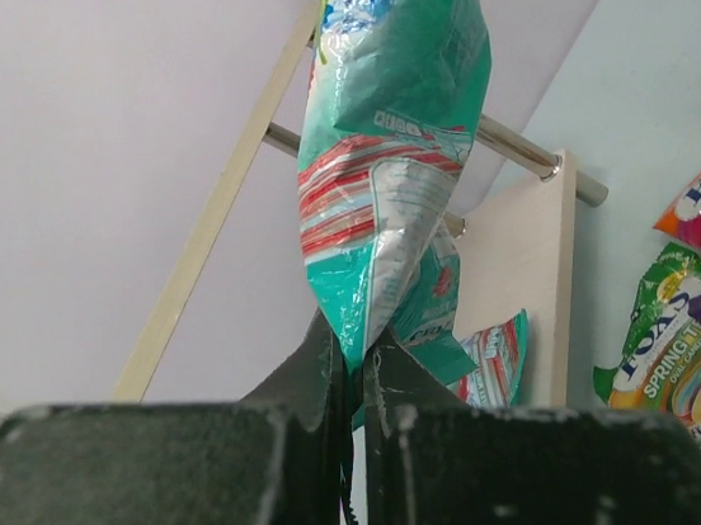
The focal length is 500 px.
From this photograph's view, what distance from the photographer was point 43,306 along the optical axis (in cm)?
73.1

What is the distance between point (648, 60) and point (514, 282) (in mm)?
298

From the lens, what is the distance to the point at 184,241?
2.368ft

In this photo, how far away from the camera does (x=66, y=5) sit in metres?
0.610

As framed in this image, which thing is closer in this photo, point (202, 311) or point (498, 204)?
point (498, 204)

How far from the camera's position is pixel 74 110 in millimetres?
649

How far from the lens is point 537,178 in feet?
1.666

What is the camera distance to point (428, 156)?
10.9cm

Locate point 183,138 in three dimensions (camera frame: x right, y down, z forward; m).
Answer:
(-0.227, -0.169, 0.675)

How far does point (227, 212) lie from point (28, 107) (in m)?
0.499

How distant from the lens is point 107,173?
679mm

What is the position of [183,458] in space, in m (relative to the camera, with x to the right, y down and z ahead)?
(-0.011, 0.013, 0.032)

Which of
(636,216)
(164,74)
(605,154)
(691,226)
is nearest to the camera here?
(691,226)

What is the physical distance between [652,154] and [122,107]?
0.628 metres

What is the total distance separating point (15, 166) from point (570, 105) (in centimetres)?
73.8

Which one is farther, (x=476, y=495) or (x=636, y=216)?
(x=636, y=216)

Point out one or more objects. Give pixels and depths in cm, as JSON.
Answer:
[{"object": "teal candy bag", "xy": [390, 133], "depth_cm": 10.7}]

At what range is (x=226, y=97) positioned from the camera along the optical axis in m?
0.664
